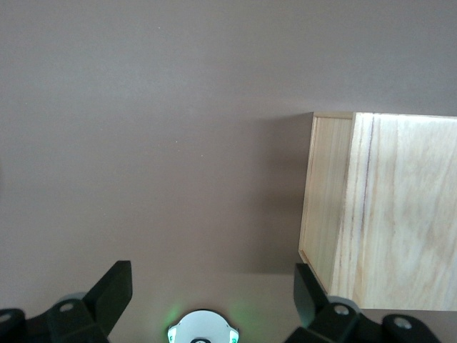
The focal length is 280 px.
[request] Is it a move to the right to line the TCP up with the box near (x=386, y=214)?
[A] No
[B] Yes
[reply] [B] Yes
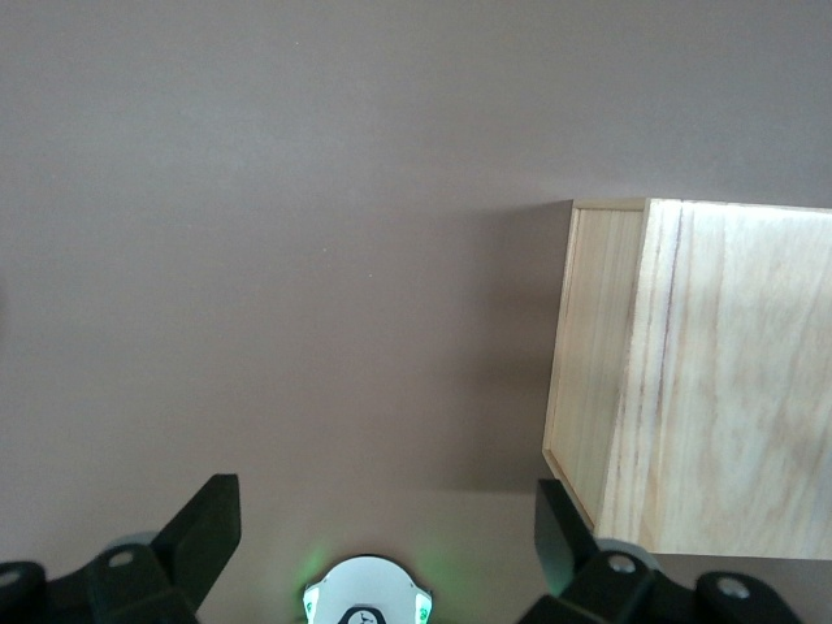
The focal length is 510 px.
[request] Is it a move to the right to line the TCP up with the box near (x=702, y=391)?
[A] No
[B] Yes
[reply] [B] Yes
